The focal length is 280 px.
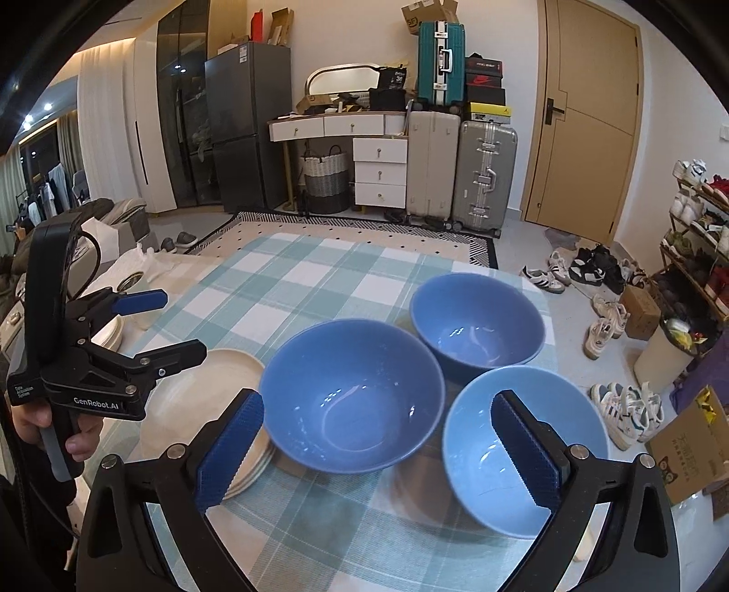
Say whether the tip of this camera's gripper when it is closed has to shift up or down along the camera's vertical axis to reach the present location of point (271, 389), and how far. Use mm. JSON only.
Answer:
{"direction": "down", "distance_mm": 41}

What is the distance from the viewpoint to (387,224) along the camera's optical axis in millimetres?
1962

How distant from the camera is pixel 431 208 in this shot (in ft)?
6.234

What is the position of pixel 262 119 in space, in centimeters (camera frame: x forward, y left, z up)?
(171.3, 93.3, 158.0)

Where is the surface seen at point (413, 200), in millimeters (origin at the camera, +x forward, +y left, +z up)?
(1899, -254, 831)

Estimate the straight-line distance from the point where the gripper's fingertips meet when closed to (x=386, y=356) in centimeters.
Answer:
20.6

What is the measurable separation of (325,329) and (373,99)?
6.326ft

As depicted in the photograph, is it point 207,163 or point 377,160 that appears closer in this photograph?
point 377,160

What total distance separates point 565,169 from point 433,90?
1323mm

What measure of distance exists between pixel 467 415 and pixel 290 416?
18.6cm

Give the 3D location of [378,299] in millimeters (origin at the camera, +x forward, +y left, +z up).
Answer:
(519, -1, 29)

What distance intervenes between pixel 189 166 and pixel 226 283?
2768mm

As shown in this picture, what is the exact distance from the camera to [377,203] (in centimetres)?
199.9

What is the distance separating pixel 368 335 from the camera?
13.27 inches

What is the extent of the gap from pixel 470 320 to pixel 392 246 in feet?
4.475

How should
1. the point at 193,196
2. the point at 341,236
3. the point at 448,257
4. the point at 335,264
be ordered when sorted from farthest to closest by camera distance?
the point at 193,196
the point at 341,236
the point at 448,257
the point at 335,264

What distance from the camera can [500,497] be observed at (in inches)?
9.57

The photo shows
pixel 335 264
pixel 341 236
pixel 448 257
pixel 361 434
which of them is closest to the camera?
pixel 361 434

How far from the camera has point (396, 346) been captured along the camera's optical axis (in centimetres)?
32.6

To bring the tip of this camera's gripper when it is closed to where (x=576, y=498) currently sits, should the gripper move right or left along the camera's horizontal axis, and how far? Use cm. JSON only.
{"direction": "right", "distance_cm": 5.1}

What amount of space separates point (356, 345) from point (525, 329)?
0.236 m

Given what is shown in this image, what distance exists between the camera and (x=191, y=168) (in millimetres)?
2176

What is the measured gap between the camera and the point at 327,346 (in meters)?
0.336

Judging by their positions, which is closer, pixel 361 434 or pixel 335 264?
pixel 361 434

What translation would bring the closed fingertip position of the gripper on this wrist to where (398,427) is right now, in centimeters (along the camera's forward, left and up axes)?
(17.5, -2.3, -9.3)

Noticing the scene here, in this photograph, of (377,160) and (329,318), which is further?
(377,160)

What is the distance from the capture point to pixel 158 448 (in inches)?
10.18
